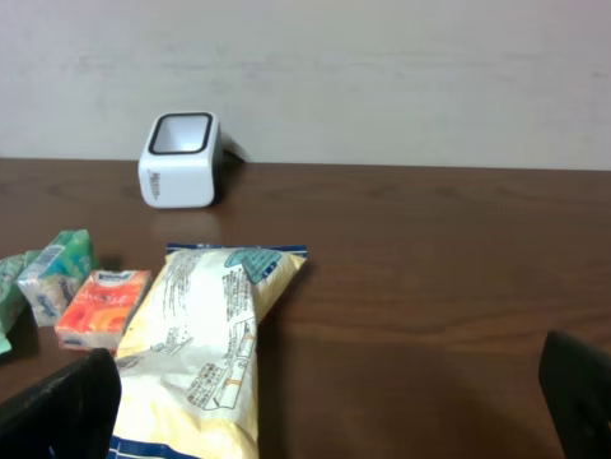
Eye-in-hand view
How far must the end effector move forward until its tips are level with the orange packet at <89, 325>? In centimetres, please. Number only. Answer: 17.2
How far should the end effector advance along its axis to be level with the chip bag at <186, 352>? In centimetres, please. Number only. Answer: 13.3
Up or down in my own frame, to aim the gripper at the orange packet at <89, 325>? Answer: down
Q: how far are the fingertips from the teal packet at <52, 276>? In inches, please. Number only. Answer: 12.3
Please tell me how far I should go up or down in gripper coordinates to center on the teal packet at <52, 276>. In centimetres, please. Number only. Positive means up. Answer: -9.8
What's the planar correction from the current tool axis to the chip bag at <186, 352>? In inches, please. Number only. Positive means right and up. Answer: (-3.4, -4.3)
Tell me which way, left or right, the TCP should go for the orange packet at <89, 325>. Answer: left
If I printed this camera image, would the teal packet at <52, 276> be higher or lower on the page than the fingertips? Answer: higher
